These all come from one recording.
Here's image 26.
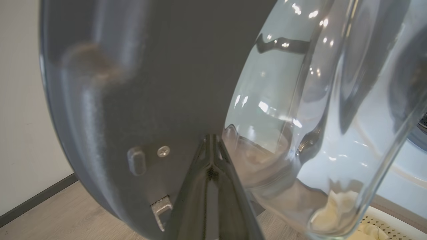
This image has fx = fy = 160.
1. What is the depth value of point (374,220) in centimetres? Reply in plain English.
Point (374,220) sits 40.1 cm from the camera.
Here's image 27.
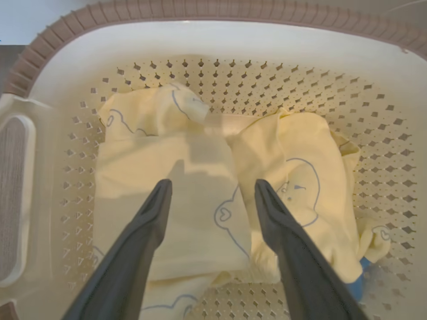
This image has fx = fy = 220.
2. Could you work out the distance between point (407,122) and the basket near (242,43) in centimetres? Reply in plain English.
The real-world distance between point (407,122) and the basket near (242,43) is approximately 12.3 cm.
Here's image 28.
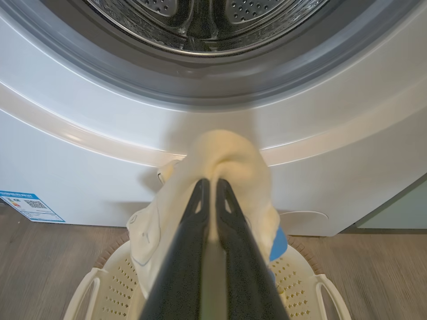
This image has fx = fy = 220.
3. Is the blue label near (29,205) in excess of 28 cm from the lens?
Yes
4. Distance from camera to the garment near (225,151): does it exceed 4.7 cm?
Yes
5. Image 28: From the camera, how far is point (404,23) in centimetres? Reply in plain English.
The z-distance from the camera to point (404,23) is 14.7 cm.
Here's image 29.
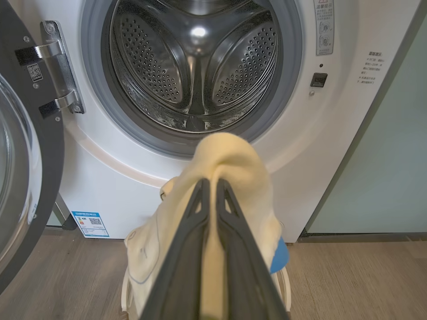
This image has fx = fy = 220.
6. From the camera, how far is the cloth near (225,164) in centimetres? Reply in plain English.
In camera coordinates, the cloth near (225,164) has a depth of 10.5 cm.
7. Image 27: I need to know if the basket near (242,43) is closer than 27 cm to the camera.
Yes
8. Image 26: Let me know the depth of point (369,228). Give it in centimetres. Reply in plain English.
From where the picture was taken, point (369,228) is about 38.9 cm away.
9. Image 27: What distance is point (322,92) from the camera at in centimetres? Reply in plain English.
The camera sees point (322,92) at a depth of 17.8 cm.
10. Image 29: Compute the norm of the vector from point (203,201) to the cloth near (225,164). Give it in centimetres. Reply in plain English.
The 3D distance between point (203,201) and the cloth near (225,164) comes to 2.7 cm.
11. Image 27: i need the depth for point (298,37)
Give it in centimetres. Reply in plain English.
The picture puts point (298,37) at a depth of 14.0 cm.
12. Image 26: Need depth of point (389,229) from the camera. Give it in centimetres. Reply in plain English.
The distance between the lens and point (389,229) is 38.6 cm.
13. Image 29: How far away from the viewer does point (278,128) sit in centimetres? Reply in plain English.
Point (278,128) sits 40.0 cm from the camera.
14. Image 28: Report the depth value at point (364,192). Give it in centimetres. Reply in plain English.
From where the picture was taken, point (364,192) is about 29.7 cm away.
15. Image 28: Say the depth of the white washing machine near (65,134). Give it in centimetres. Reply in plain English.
The picture puts the white washing machine near (65,134) at a depth of 22.4 cm.
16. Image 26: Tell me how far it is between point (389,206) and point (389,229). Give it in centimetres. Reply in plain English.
Between point (389,206) and point (389,229), the distance is 5.9 cm.
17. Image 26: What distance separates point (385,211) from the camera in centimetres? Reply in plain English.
The distance from the camera to point (385,211) is 38.5 cm.
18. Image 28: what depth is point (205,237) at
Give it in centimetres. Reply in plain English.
In camera coordinates, point (205,237) has a depth of 7.2 cm.
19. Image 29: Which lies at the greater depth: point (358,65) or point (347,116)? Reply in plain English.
Of the pair point (358,65) and point (347,116), the one farther out is point (347,116).
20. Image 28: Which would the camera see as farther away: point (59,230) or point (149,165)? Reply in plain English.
Ranking point (59,230) and point (149,165) by depth, the farther comes out as point (59,230).
